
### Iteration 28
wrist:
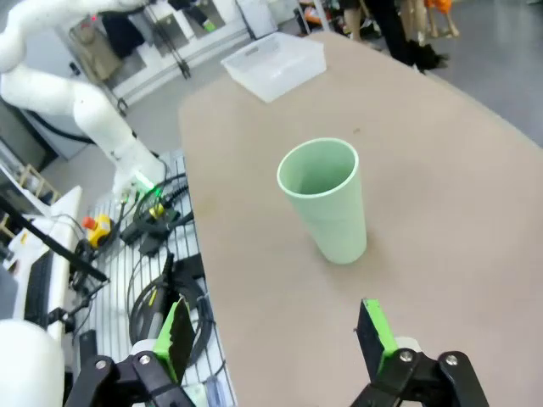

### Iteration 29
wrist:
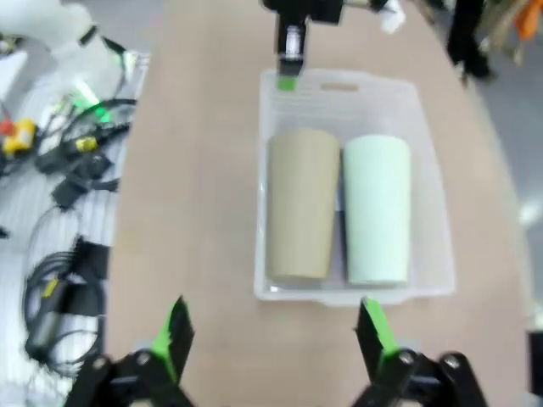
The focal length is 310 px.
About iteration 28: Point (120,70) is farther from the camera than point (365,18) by 98.3 cm.
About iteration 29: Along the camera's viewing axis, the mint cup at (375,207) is 31.1 cm out.
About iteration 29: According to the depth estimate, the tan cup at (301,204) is 30.3 cm from the camera.
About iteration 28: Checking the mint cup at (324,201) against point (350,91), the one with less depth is the mint cup at (324,201).
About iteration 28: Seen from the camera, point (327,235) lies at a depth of 34.8 cm.
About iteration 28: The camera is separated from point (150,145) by 263.2 cm.
